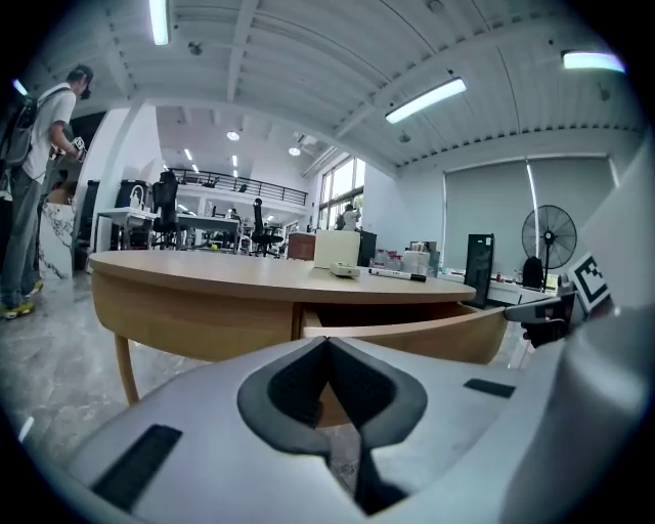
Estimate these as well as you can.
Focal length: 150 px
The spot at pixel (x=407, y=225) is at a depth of 3.36 m.
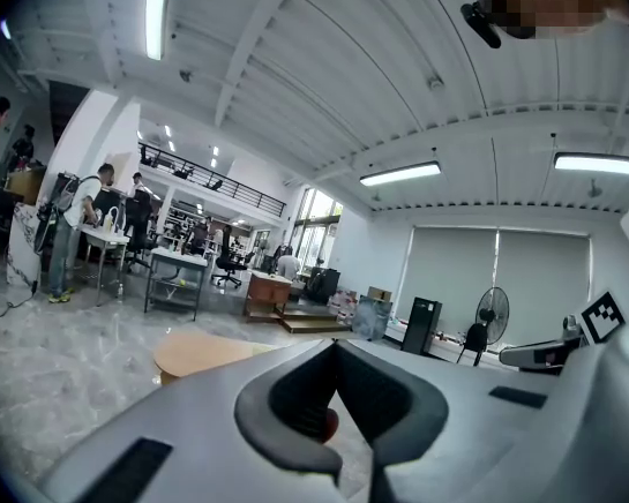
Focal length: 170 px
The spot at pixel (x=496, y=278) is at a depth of 2.09 m.
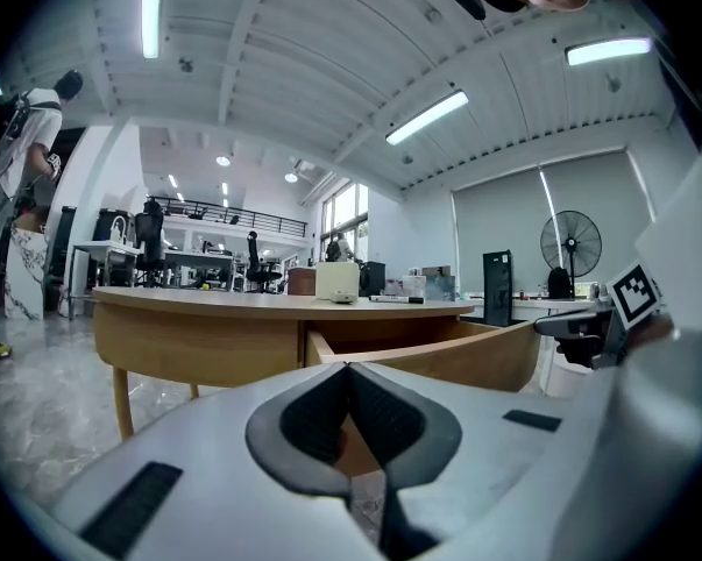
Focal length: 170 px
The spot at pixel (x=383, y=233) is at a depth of 4.55 m.
